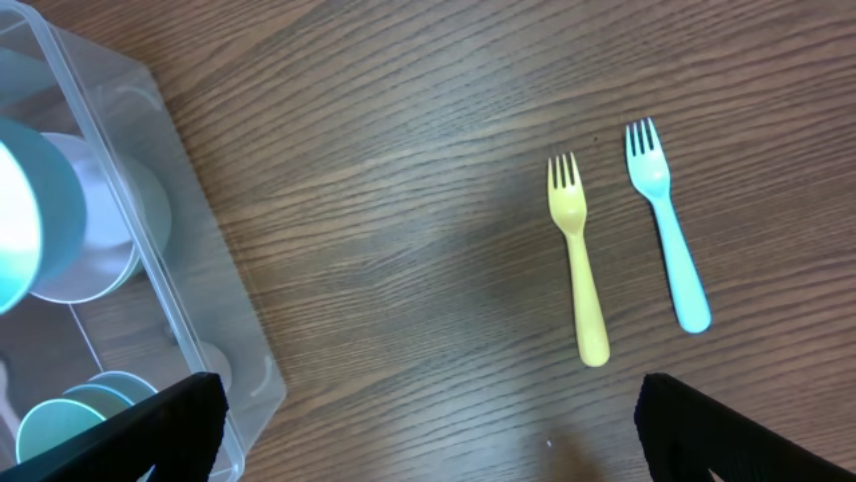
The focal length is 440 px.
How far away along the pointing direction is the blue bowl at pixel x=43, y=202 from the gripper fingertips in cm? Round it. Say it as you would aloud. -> fourteen centimetres
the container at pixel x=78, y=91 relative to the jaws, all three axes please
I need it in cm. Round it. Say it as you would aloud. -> left by twenty centimetres; up by five centimetres; forward by eighteen centimetres
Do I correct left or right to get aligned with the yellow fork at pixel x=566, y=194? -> right
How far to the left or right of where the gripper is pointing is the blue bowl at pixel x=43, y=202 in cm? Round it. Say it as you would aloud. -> left by twenty centimetres
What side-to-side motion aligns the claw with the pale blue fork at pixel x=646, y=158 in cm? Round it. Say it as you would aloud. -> right by fifteen centimetres
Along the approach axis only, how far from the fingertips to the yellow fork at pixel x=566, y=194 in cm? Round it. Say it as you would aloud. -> twenty-two centimetres
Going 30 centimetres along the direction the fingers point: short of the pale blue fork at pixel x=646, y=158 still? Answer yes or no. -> no
